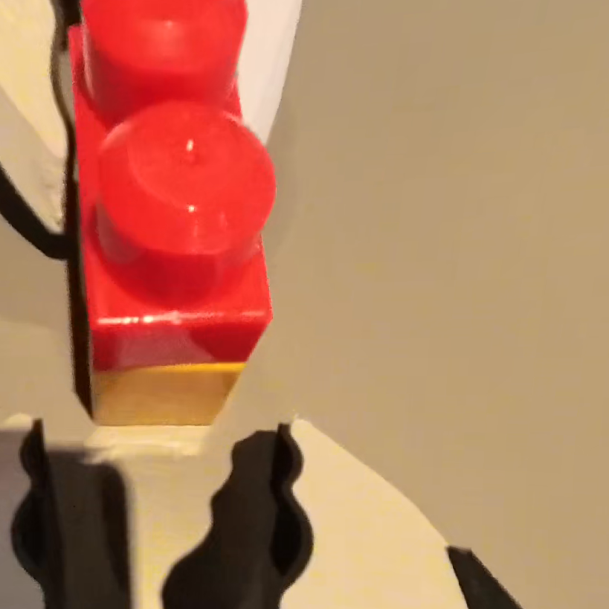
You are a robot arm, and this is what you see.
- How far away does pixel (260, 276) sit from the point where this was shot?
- Roughly 4.1 inches.
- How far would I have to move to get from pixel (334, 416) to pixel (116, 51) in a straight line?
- Roughly 4.0 inches.
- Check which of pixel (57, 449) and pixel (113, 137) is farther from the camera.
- Pixel (57, 449).
